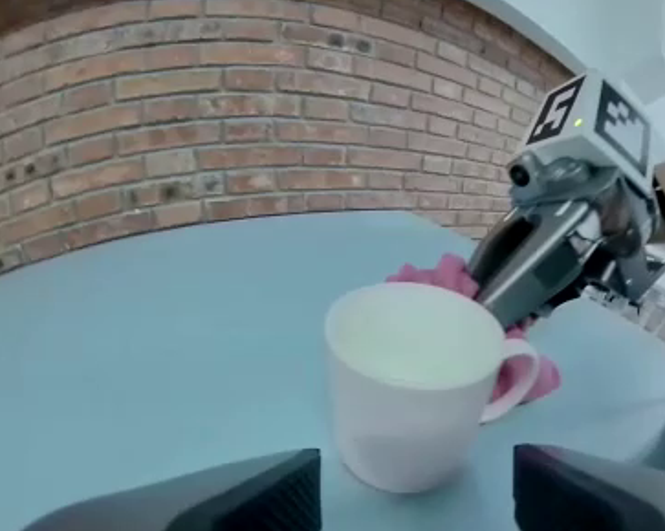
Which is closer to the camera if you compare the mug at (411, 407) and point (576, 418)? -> mug at (411, 407)
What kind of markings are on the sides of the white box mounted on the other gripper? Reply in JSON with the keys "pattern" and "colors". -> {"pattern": "square blocky marker", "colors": ["black", "white"]}
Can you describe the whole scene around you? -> You are facing a light blue tabletop with a white mug between your dark gripper fingers. Behind the mug, another gripper topped with a marked white box is at a crumpled pink cloth. A brick wall runs along the back.
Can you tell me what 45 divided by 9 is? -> 45 divided by 9 is 5.
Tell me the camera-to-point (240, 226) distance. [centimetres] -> 64.3
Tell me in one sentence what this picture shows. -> A white mug stands on a light blue table in front of your gripper, while another gripper reaches toward a pink cloth behind it.
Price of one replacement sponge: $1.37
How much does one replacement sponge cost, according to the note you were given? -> One replacement sponge costs $1.37.
